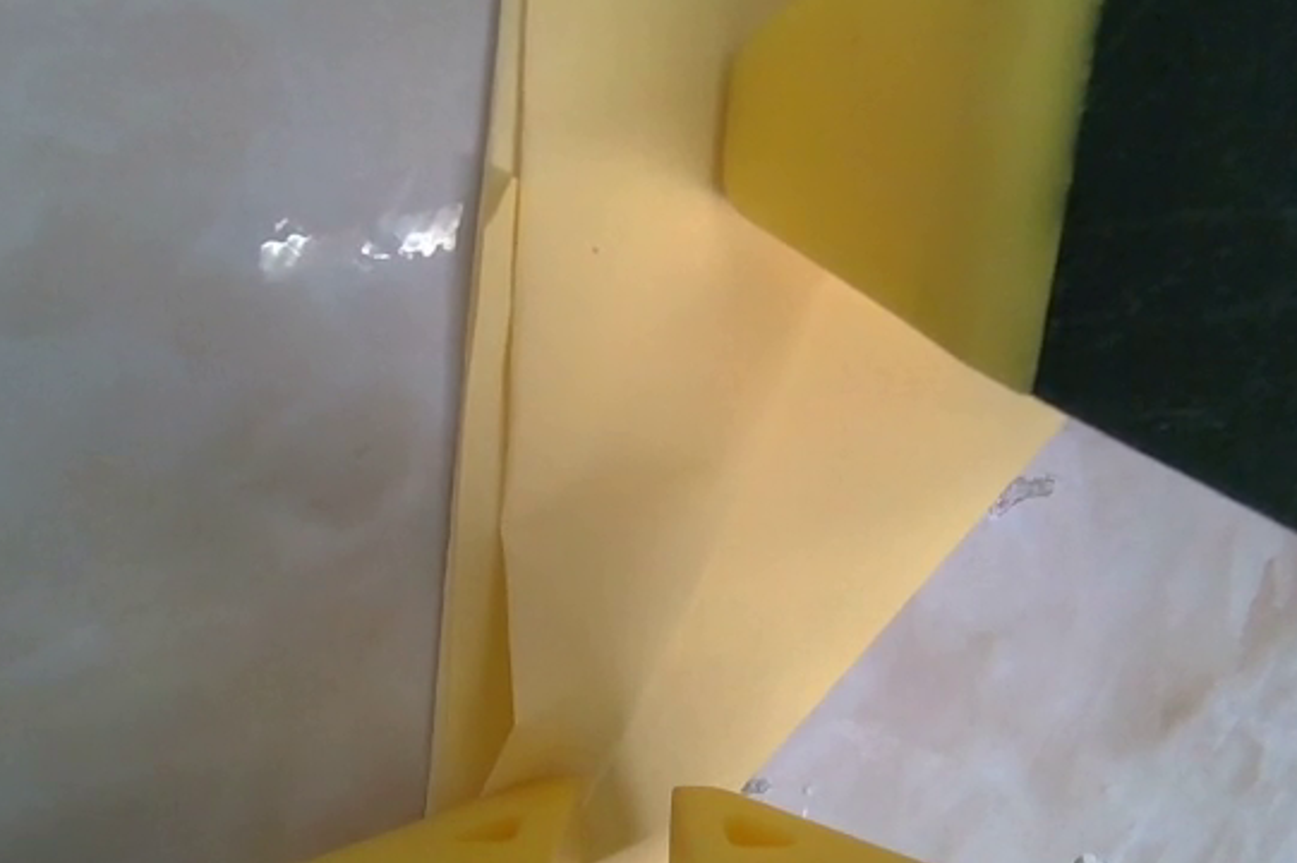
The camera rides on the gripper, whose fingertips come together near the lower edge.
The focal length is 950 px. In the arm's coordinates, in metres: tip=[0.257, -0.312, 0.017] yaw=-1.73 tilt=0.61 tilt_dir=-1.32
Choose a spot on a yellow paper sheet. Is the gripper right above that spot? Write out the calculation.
Yellow paper sheet: pixel (746, 461)
Where the gripper would land: (604, 807)
Offset right in the image ≈ 0.017 m
Offset up in the image ≈ 0.034 m
Image right, in the arm's axes = (cos(yaw), sin(yaw)) = (cos(-1.73), sin(-1.73)) = (-0.159, -0.987)
Image up, in the arm's axes = (-sin(yaw), cos(yaw)) = (0.987, -0.159)
Move = offset right × image right + offset up × image up = 0.017 × (-0.159, -0.987) + 0.034 × (0.987, -0.159) = (0.031, -0.022) m
Target = tip + move = (0.257, -0.312) + (0.031, -0.022) = (0.288, -0.334) m
Distance to move = √(0.031² + (-0.022)²) = 0.038 m
Lined up (within 0.02 m)? 0.038 ≥ 0.02, so no
